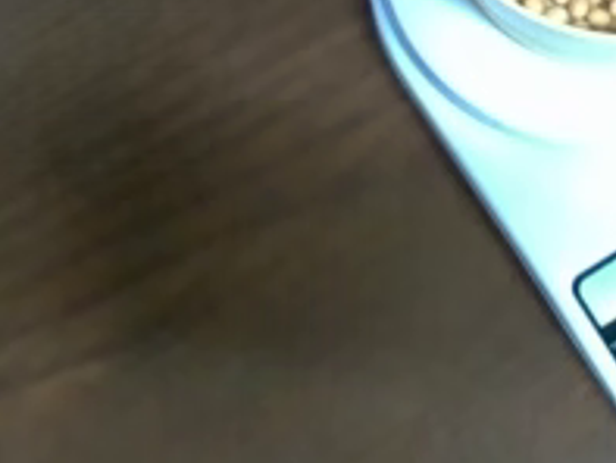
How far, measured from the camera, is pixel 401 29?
12.78 inches

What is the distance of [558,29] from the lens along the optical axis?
264 millimetres

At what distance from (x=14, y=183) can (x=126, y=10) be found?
0.072 meters

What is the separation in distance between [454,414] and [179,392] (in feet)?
0.293

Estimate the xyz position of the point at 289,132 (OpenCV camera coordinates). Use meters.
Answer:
(-0.005, -0.032, 0.354)

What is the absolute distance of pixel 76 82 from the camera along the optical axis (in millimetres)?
372

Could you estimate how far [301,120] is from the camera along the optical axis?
35.5cm

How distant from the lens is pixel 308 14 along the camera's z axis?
366mm

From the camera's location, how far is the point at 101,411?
33.5 cm

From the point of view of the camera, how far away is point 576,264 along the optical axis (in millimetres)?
304

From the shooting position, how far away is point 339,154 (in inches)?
13.74

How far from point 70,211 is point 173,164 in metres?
0.038

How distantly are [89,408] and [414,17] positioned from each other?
0.530 feet

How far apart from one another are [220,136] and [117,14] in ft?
0.198

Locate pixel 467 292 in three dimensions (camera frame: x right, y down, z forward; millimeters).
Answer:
(52, 20, 328)

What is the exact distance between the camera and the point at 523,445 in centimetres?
31.0

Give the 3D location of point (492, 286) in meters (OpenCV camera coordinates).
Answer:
(0.060, 0.018, 0.327)
